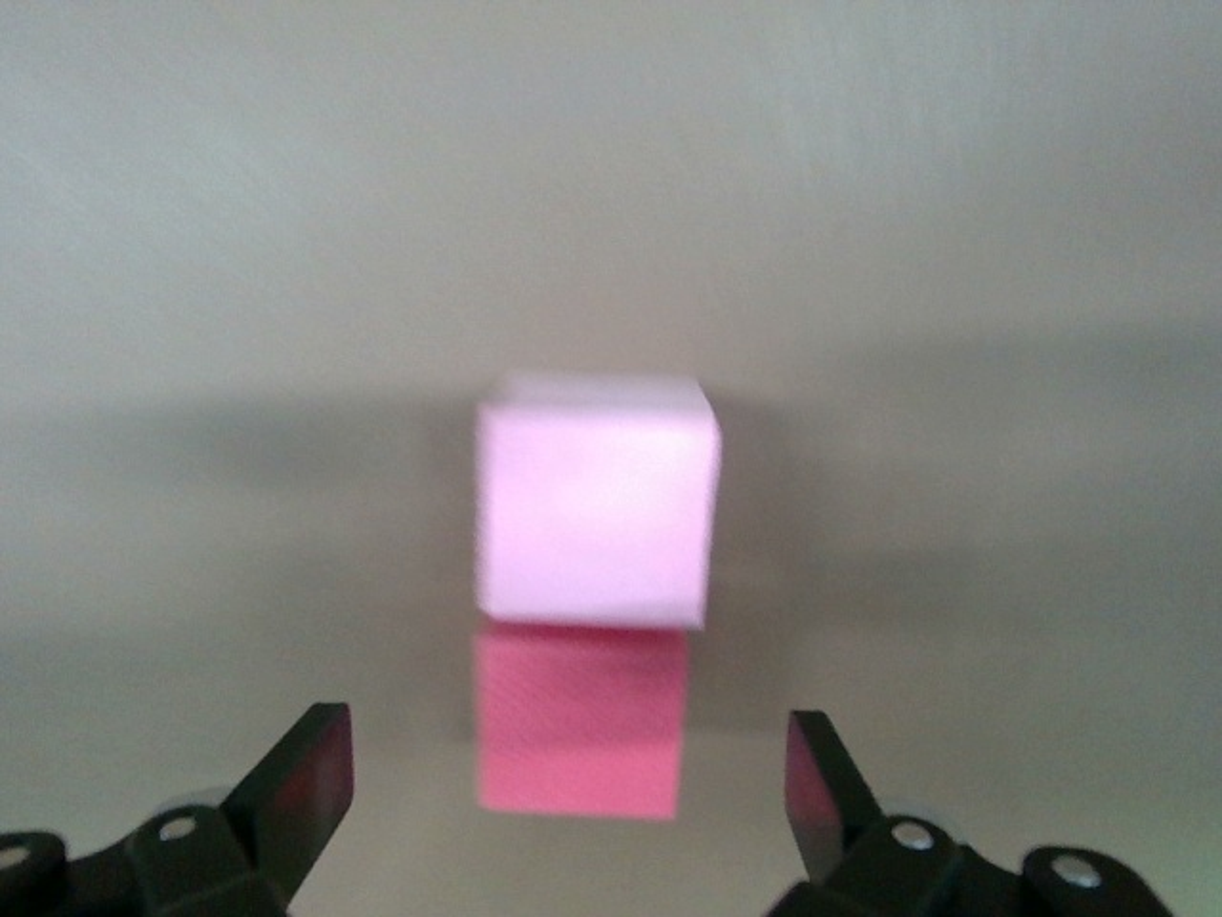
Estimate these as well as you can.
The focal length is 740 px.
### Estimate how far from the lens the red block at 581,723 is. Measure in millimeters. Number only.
220

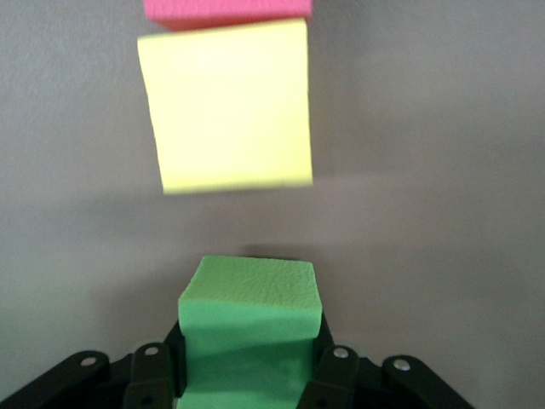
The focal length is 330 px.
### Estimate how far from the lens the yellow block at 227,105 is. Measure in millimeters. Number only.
136

